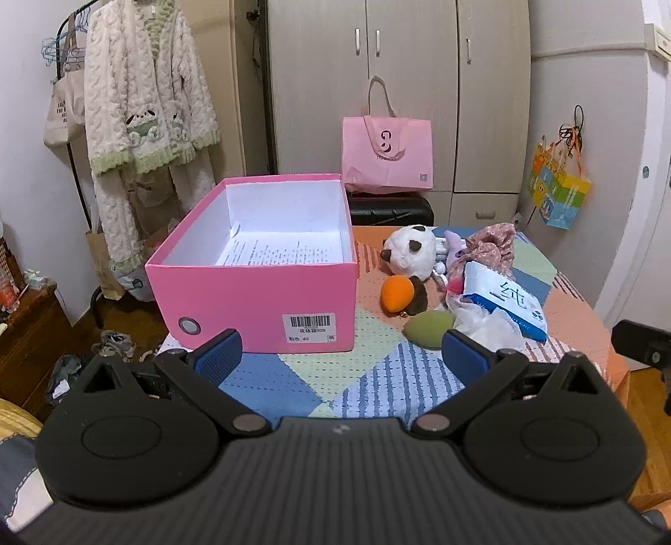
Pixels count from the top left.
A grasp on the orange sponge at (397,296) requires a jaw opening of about 4.0 cm.
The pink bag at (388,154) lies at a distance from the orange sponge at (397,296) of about 77.5 cm.
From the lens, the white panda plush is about 39.8 cm away.
